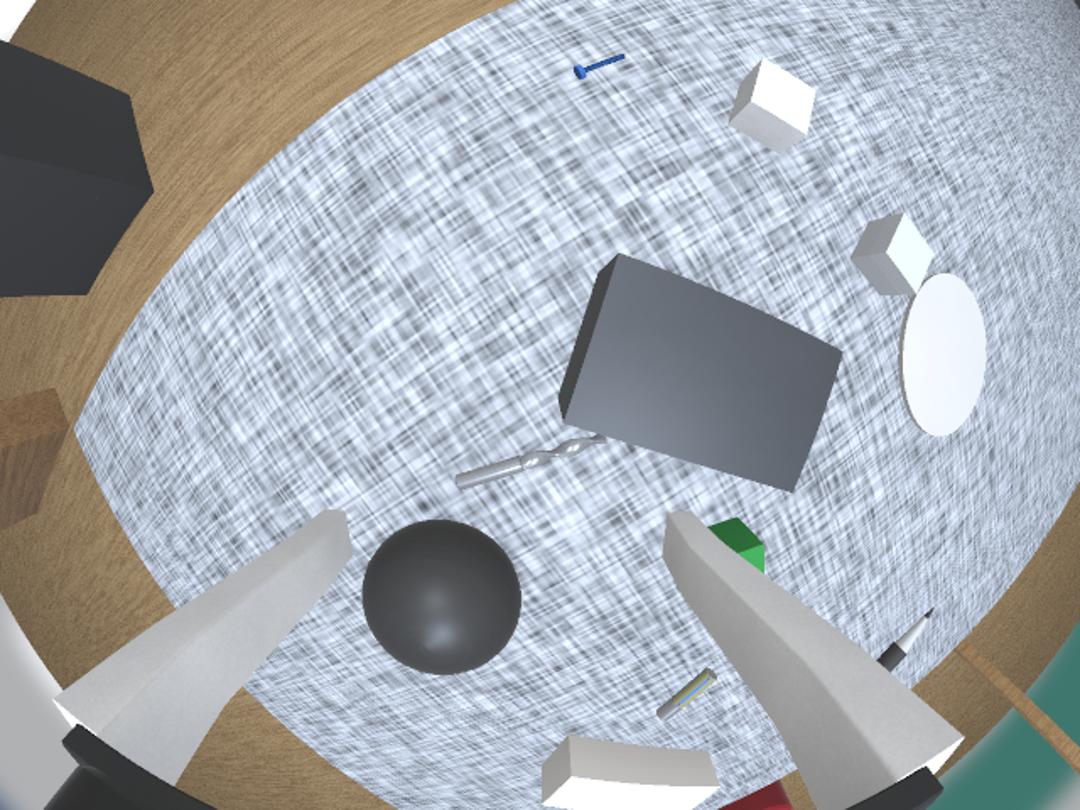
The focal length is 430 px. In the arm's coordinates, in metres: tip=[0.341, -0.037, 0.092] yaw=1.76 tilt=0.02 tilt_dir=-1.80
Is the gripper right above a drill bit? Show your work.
Drill bit: pixel (523, 461)
Where the gripper would land: (514, 474)
Gap right in the picture ≈ 0.005 m
Gap up in the picture ≈ 0.008 m
Picture right, in the arm's axes = (cos(yaw), sin(yaw)) = (cos(1.76), sin(1.76)) = (-0.188, 0.982)
Picture up, in the arm's axes = (-sin(yaw), cos(yaw)) = (-0.982, -0.188)
Move = gap right * picture right + gap up * picture up = 0.005 * (-0.188, 0.982) + 0.008 * (-0.982, -0.188) = (-0.009, 0.003) m
Target = tip + move = (0.341, -0.037) + (-0.009, 0.003) = (0.332, -0.034) m
Length of the move = sqrt((-0.009)^2 + 0.003^2) = 0.009 m
Lined up (within 0.02 m)? 0.009 < 0.02, so yes
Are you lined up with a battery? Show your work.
Battery: pixel (687, 694)
Where the gripper would land: (514, 474)
Gap right in the picture ≈ 0.098 m
Gap up in the picture ≈ -0.143 m
Picture right, in the arm's axes = (cos(yaw), sin(yaw)) = (cos(1.76), sin(1.76)) = (-0.188, 0.982)
Picture up, in the arm's axes = (-sin(yaw), cos(yaw)) = (-0.982, -0.188)
Move = gap right * picture right + gap up * picture up = 0.098 * (-0.188, 0.982) + (-0.143) * (-0.982, -0.188) = (0.122, 0.123) m
Target = tip + move = (0.341, -0.037) + (0.122, 0.123) = (0.463, 0.086) m
Length of the move = sqrt(0.122^2 + 0.123^2) = 0.173 m
Lined up (within 0.02 m)? 0.173 >= 0.02, so no
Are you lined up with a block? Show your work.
Block: pixel (696, 375)
Where the gripper would land: (514, 474)
Gap right in the picture ≈ 0.061 m
Gap up in the picture ≈ 0.049 m
Picture right, in the arm's axes = (cos(yaw), sin(yaw)) = (cos(1.76), sin(1.76)) = (-0.188, 0.982)
Picture up, in the arm's axes = (-sin(yaw), cos(yaw)) = (-0.982, -0.188)
Move = gap right * picture right + gap up * picture up = 0.061 * (-0.188, 0.982) + 0.049 * (-0.982, -0.188) = (-0.060, 0.051) m
Target = tip + move = (0.341, -0.037) + (-0.060, 0.051) = (0.281, 0.014) m
Length of the move = sqrt((-0.060)^2 + 0.051^2) = 0.079 m
Lined up (within 0.02 m)? 0.079 >= 0.02, so no
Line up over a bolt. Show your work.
Bolt: pixel (583, 71)
Where the gripper would land: (514, 474)
Gap right in the picture ≈ 0.032 m
Gap up in the picture ≈ 0.182 m
Picture right, in the arm's axes = (cos(yaw), sin(yaw)) = (cos(1.76), sin(1.76)) = (-0.188, 0.982)
Picture up, in the arm's axes = (-sin(yaw), cos(yaw)) = (-0.982, -0.188)
Move = gap right * picture right + gap up * picture up = 0.032 * (-0.188, 0.982) + 0.182 * (-0.982, -0.188) = (-0.185, -0.003) m
Target = tip + move = (0.341, -0.037) + (-0.185, -0.003) = (0.156, -0.040) m
Length of the move = sqrt((-0.185)^2 + (-0.003)^2) = 0.185 m
Already lined up (within 0.02 m)? 0.185 >= 0.02, so no
